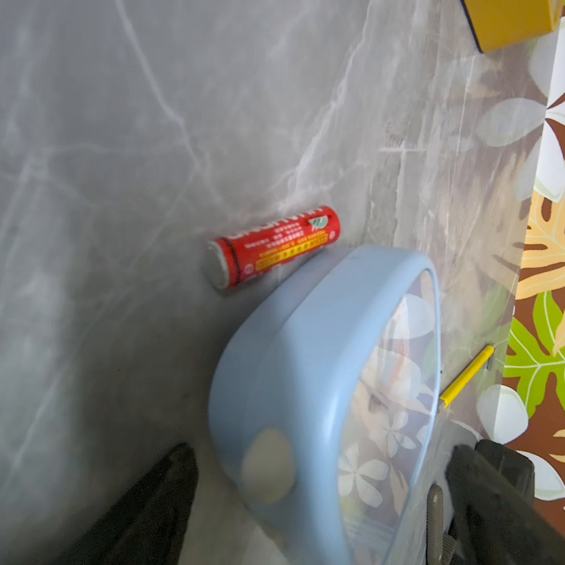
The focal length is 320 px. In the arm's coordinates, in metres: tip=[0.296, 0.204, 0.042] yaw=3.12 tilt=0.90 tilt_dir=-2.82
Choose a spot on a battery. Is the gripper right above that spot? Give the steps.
Battery: pixel (242, 255)
Where the gripper would land: (252, 417)
Error right in the picture ~ -0.012 m
Error up in the picture ~ 0.057 m
Picture right, in the arm's axes = (cos(yaw), sin(yaw)) = (cos(3.12), sin(3.12)) = (-1.000, 0.022)
Picture up, in the arm's axes = (-sin(yaw), cos(yaw)) = (-0.022, -1.000)
Move = error right * picture right + error up * picture up = -0.012 * (-1.000, 0.022) + 0.057 * (-0.022, -1.000) = (0.011, -0.057) m
Target = tip + move = (0.296, 0.204) + (0.011, -0.057) = (0.307, 0.147) m
Length of the move = sqrt(0.011**2 + (-0.057)**2) = 0.058 m
Lined up (within 0.02 m)? 0.058 >= 0.02, so no
